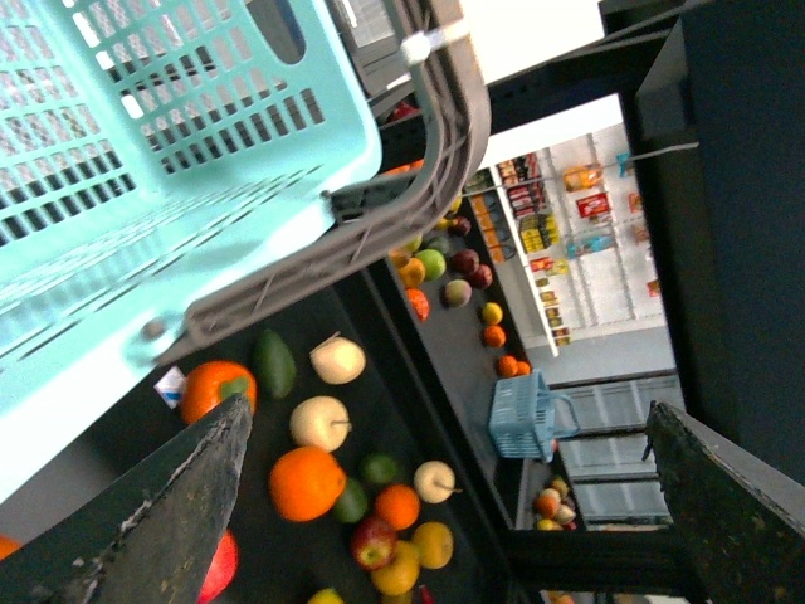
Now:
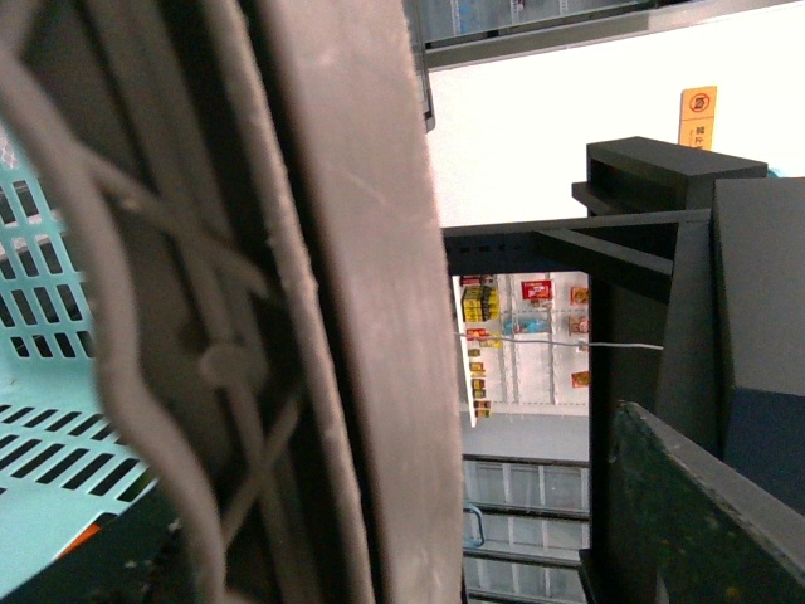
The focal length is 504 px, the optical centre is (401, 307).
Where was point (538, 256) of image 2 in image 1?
[557, 86]
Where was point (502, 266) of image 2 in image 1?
[528, 108]
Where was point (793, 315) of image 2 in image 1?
out of view
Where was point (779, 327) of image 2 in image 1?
out of view
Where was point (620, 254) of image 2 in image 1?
[626, 44]
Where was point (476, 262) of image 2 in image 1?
[504, 111]
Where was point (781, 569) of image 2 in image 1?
on the gripper
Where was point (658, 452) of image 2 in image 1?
on the gripper
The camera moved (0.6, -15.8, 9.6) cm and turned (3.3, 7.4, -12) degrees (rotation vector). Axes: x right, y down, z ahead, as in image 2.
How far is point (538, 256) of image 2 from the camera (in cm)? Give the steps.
Match in image 1: (557, 86)
Lens distortion: small
Corrected for the turn = (557, 86) rotated by (-3.3, -7.4, 12) degrees = (523, 155)
Parallax in y = 155 - 256 = -101 px
Pixels from centre = 155 - 307 = -152 px
Depth = (focal length * move down - pixels from centre * move ahead) / parallax = (504 * (-15.8) - (-152) * 9.6) / (-101) = (-7963.2 - (-1459.2)) / (-101) = -6504 / (-101) = 64.4 cm
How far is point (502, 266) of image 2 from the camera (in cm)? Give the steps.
Match in image 1: (528, 108)
Lens distortion: small
Corrected for the turn = (528, 108) rotated by (-3.3, -7.4, 12) degrees = (493, 168)
Parallax in y = 168 - 266 = -98 px
Pixels from centre = 168 - 307 = -139 px
Depth = (focal length * move down - pixels from centre * move ahead) / parallax = (504 * (-15.8) - (-139) * 9.6) / (-98) = (-7963.2 - (-1334.4)) / (-98) = -6628.8 / (-98) = 67.6 cm
